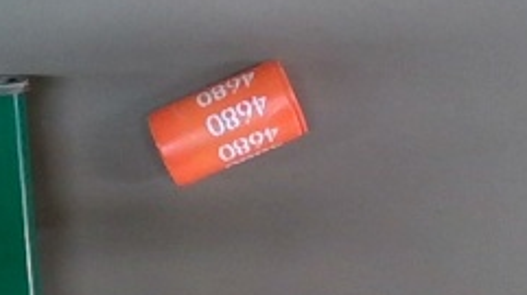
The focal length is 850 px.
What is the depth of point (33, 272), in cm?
46.2
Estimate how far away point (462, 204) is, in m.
0.52
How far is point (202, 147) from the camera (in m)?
0.46
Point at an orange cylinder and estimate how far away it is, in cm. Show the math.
Pixel: (239, 116)
Endpoints: (161, 151), (293, 95)
Size in pixels = √((293 - 161)² + (151 - 95)²) = 143 px
Physical size ≈ 7.8 cm
Depth = focal length · physical size / size in pixels = 850 · 7.8 / 143 = 46.4 cm
